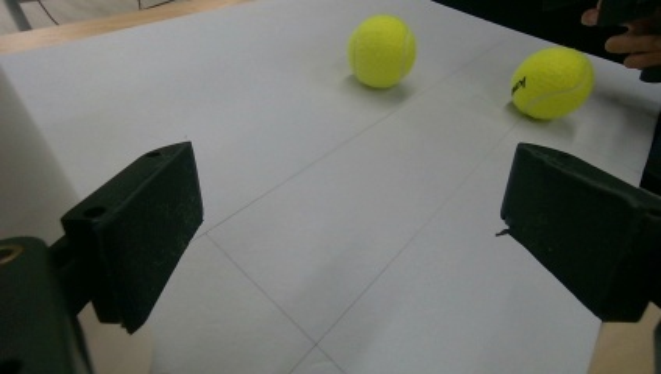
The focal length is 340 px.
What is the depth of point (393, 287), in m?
0.18
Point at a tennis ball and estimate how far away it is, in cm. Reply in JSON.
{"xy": [382, 41], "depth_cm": 29.9}
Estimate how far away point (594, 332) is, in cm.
17.4
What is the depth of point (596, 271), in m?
0.07
